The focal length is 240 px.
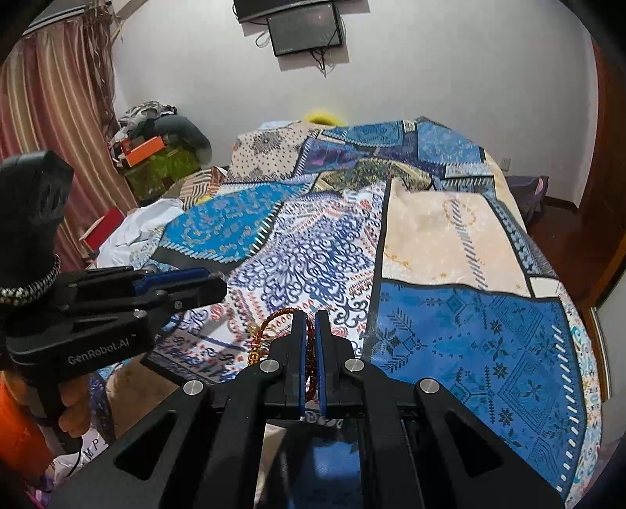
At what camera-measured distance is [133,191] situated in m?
1.51

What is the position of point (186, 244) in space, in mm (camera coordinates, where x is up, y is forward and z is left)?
(25, 361, 193)

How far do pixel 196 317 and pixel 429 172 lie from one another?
55.6cm

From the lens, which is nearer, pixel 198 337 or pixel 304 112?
pixel 198 337

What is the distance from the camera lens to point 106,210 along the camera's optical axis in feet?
4.47

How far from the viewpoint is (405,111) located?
1145 millimetres

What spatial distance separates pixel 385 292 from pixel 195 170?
193.2 cm

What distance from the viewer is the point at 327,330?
0.10m

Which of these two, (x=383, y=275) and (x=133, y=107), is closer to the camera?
(x=383, y=275)

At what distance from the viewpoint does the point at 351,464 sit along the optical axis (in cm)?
8.6

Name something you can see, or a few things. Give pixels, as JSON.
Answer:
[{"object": "red braided bracelet", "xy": [273, 325]}]

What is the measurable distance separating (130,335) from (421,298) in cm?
19.7

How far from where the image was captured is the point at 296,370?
78mm

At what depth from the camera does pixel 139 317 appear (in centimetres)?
9.0

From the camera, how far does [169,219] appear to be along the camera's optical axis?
33.70 inches

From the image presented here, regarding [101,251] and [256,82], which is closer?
[101,251]

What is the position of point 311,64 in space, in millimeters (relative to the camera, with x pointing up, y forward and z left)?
(1144, 1083, -40)

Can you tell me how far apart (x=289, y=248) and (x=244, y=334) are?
9.5 centimetres
